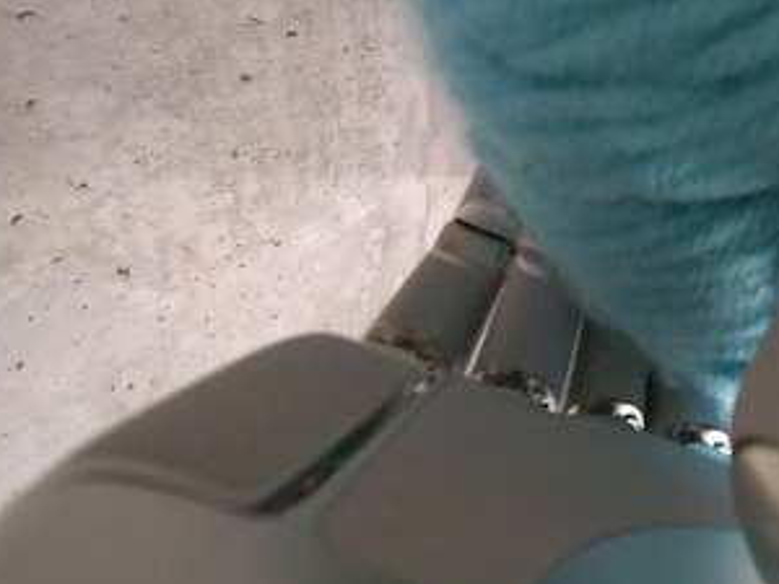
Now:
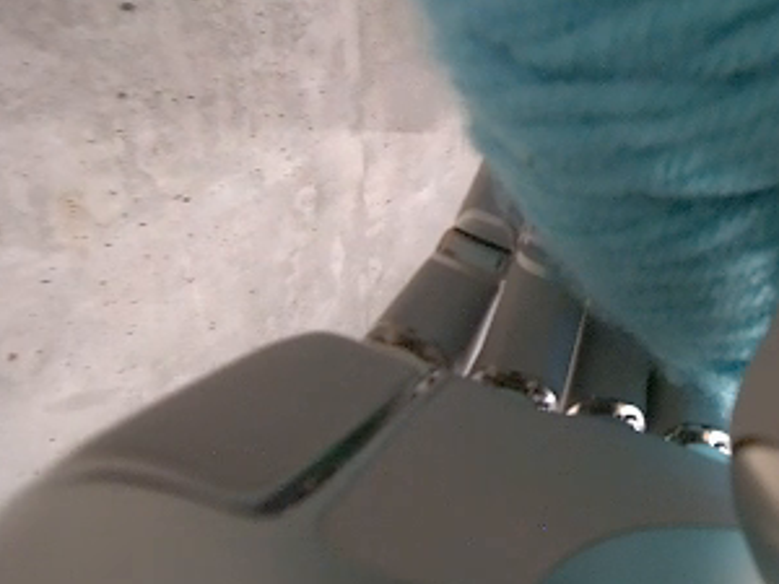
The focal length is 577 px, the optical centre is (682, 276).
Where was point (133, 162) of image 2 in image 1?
[239, 211]
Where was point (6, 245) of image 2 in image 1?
[134, 287]
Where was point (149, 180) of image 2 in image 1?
[250, 227]
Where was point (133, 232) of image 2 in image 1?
[234, 273]
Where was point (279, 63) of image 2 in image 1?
[362, 120]
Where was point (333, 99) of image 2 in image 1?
[404, 150]
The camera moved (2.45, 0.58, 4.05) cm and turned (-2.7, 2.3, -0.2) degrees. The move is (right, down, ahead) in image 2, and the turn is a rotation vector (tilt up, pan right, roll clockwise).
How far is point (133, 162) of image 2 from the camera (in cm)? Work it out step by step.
Match in image 1: (239, 211)
Lens distortion: small, but non-square pixels can throw off triangulation
Depth by eye ≈ 52.5 cm
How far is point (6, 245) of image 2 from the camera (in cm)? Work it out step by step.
Match in image 1: (134, 287)
Lens distortion: small
Without the rotation = (134, 287) rotated by (2.7, -2.3, 0.2) degrees = (88, 258)
Parallax in x = 88 - 6 = 82 px
Pixels from centre = 88 - 682 = -594 px
Depth = (focal length * move right - pixels from centre * move ahead) / parallax = (577 * 2.45 - (-594) * 4.05) / 82 = (1413.65 - (-2405.7)) / 82 = 3819.35 / 82 = 46.6 cm
